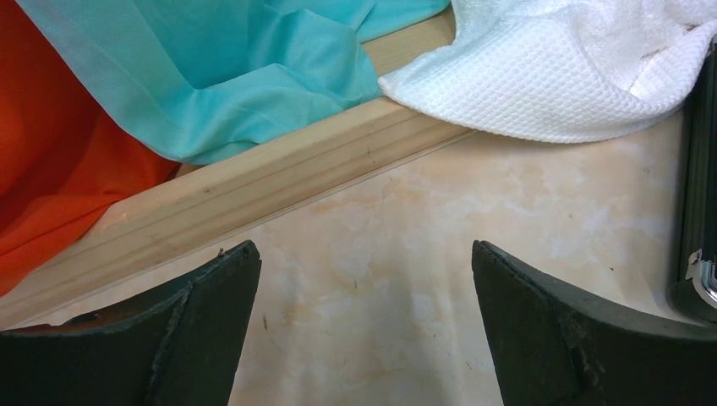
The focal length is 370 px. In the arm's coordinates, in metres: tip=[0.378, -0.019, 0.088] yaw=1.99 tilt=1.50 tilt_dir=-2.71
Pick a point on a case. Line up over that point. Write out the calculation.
Case: at (697, 211)
Where the gripper would land: (381, 310)
Gap right in the picture ≈ 0.166 m
Gap up in the picture ≈ 0.034 m
Picture right, in the arm's axes = (cos(yaw), sin(yaw)) = (cos(1.99), sin(1.99)) = (-0.407, 0.913)
Picture up, in the arm's axes = (-sin(yaw), cos(yaw)) = (-0.913, -0.407)
Move = gap right · picture right + gap up · picture up = 0.166 · (-0.407, 0.913) + 0.034 · (-0.913, -0.407) = (-0.099, 0.138) m
New position = tip + move = (0.378, -0.019) + (-0.099, 0.138) = (0.279, 0.119) m
Length of the move = √((-0.099)² + 0.138²) = 0.170 m
Lined up already (within 0.02 m)? 0.170 ≥ 0.02, so no
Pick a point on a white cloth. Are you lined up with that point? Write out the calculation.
White cloth: at (550, 77)
Where the gripper would land: (381, 310)
Gap right in the picture ≈ 0.107 m
Gap up in the picture ≈ 0.113 m
Picture right, in the arm's axes = (cos(yaw), sin(yaw)) = (cos(1.99), sin(1.99)) = (-0.407, 0.913)
Picture up, in the arm's axes = (-sin(yaw), cos(yaw)) = (-0.913, -0.407)
Move = gap right · picture right + gap up · picture up = 0.107 · (-0.407, 0.913) + 0.113 · (-0.913, -0.407) = (-0.147, 0.052) m
New position = tip + move = (0.378, -0.019) + (-0.147, 0.052) = (0.231, 0.033) m
Length of the move = √((-0.147)² + 0.052²) = 0.156 m
Lined up (within 0.02 m)? 0.156 ≥ 0.02, so no
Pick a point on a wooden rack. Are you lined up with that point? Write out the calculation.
Wooden rack: at (280, 182)
Where the gripper would land: (381, 310)
Gap right in the picture ≈ -0.057 m
Gap up in the picture ≈ 0.070 m
Picture right, in the arm's axes = (cos(yaw), sin(yaw)) = (cos(1.99), sin(1.99)) = (-0.407, 0.913)
Picture up, in the arm's axes = (-sin(yaw), cos(yaw)) = (-0.913, -0.407)
Move = gap right · picture right + gap up · picture up = -0.057 · (-0.407, 0.913) + 0.070 · (-0.913, -0.407) = (-0.041, -0.081) m
New position = tip + move = (0.378, -0.019) + (-0.041, -0.081) = (0.337, -0.100) m
Length of the move = √((-0.041)² + (-0.081)²) = 0.091 m
Lined up (within 0.02 m)? 0.091 ≥ 0.02, so no
